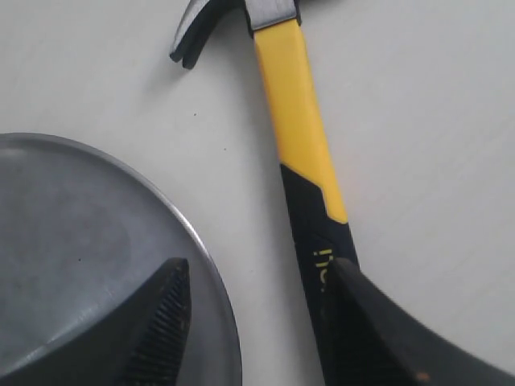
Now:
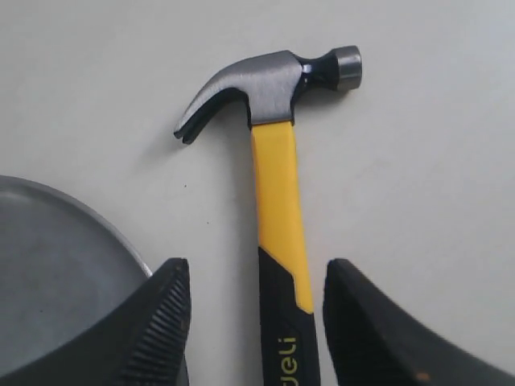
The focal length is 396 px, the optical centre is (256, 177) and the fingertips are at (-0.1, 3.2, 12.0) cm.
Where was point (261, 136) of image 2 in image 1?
[265, 42]
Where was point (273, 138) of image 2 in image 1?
[278, 42]
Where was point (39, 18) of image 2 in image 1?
out of view
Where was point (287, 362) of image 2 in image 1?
[326, 273]
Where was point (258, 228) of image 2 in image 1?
[277, 145]
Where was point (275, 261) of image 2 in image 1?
[299, 176]
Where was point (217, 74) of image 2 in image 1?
out of view
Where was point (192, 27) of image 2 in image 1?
out of view
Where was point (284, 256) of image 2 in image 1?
[308, 170]
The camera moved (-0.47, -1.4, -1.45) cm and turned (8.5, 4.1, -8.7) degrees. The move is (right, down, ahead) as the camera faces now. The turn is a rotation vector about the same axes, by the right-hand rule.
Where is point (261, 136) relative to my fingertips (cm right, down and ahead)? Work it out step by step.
In image 1: (265, 42)
Lens distortion: small
With the camera's turn undone = (265, 42) rotated by (-8.5, -4.1, 8.7) degrees = (252, 105)
Shift in y = 105 - 136 = -31 px
Pixels from centre = 105 - 177 = -72 px
Depth = (focal length · move down - pixels from centre · move ahead) / shift = (396 · (-1.4) - (-72) · (-1.45)) / (-31) = (-554.4 - 104.4) / (-31) = -658.8 / (-31) = 21.3 cm
Right of the camera = (x - centre x) · depth / focal length = (261 - 256) · 21.3 / 396 = 0.3 cm
Down from the camera = (y - centre y) · depth / focal length = (136 - 177) · 21.3 / 396 = -2.2 cm
Offset = (right, down, depth) - fingertips = (0.3, -2.2, 21.3) - (-0.1, 3.2, 12.0) = (0.4, -5.4, 9.3) cm
Between the fingers? no
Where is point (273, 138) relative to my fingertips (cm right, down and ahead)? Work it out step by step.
In image 1: (278, 42)
Lens distortion: small
With the camera's turn undone = (278, 42) rotated by (-8.5, -4.1, 8.7) degrees = (264, 107)
Shift in y = 107 - 138 = -31 px
Pixels from centre = 107 - 177 = -70 px
Depth = (focal length · move down - pixels from centre · move ahead) / shift = (396 · (-1.4) - (-70) · (-1.45)) / (-31) = (-554.4 - 101.5) / (-31) = -655.9 / (-31) = 21.2 cm
Right of the camera = (x - centre x) · depth / focal length = (273 - 256) · 21.2 / 396 = 0.9 cm
Down from the camera = (y - centre y) · depth / focal length = (138 - 177) · 21.2 / 396 = -2.1 cm
Offset = (right, down, depth) - fingertips = (0.9, -2.1, 21.2) - (-0.1, 3.2, 12.0) = (1.0, -5.3, 9.2) cm
Between the fingers? no
